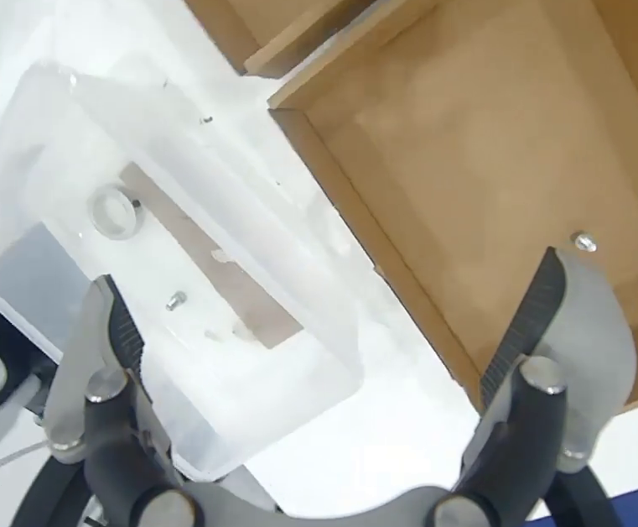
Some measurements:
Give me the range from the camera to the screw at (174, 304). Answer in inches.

Its depth is about 15.5 in.

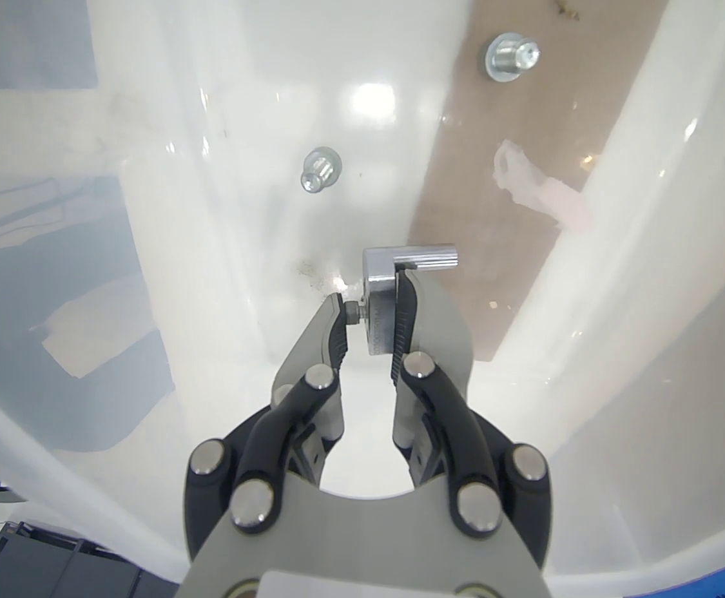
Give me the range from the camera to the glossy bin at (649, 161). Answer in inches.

Its depth is about 4.2 in.

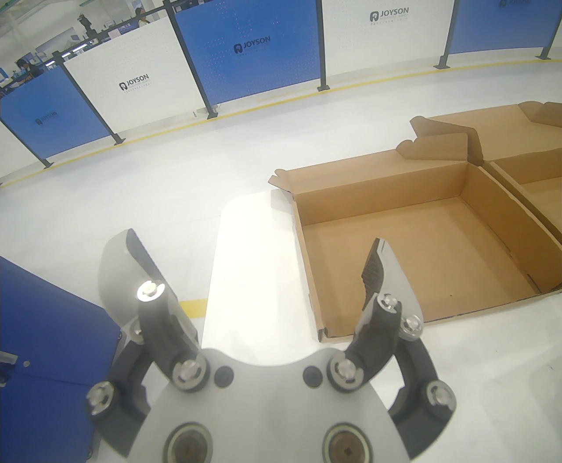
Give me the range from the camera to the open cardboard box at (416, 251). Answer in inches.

Its depth is about 12.9 in.

